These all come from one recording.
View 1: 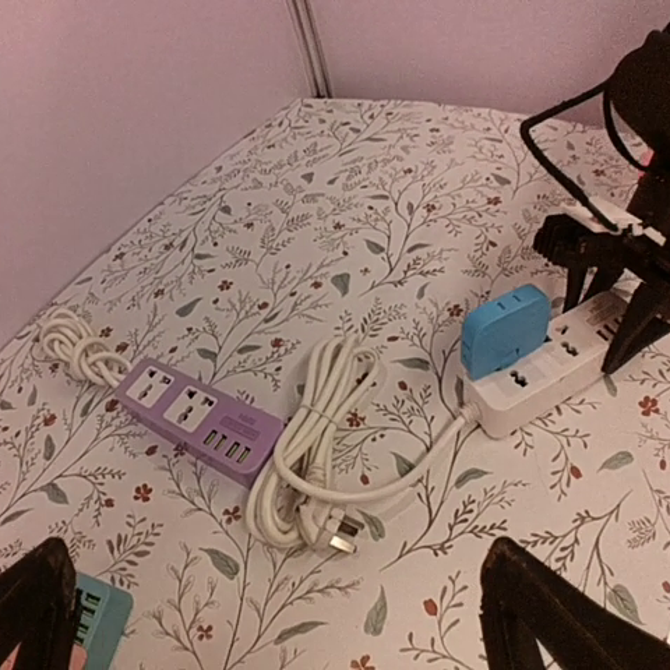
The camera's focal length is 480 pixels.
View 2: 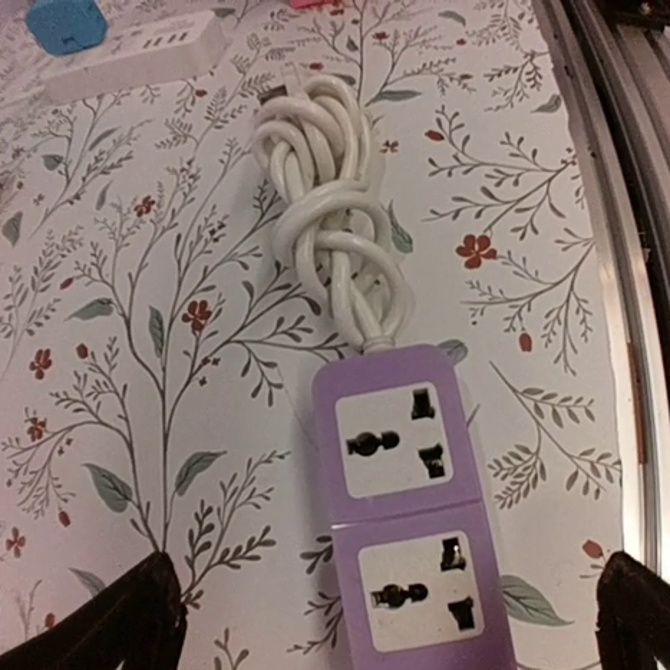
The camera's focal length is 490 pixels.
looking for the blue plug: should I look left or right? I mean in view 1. Right
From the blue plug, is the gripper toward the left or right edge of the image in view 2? Right
